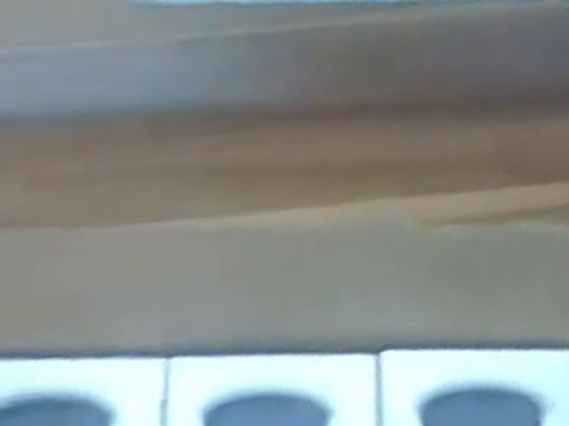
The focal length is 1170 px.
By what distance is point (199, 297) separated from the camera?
2.190 feet

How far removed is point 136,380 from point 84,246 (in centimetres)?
7.9

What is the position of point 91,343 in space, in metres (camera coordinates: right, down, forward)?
(-0.106, 0.072, 0.663)

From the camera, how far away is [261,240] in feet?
2.201

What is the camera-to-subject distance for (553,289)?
0.653 metres

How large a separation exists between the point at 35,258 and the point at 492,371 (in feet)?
0.849

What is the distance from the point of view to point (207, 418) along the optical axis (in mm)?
635

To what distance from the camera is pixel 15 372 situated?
2.166ft

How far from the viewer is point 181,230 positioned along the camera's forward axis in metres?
0.665

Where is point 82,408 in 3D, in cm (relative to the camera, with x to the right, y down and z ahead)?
(-10.8, 10.5, 64.8)

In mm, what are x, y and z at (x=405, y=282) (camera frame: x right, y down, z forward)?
(70, 40, 672)

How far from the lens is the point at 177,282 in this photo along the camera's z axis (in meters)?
0.667

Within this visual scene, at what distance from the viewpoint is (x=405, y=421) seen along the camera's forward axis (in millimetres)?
630

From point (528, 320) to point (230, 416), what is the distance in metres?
0.176

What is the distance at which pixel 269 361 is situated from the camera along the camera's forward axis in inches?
25.33
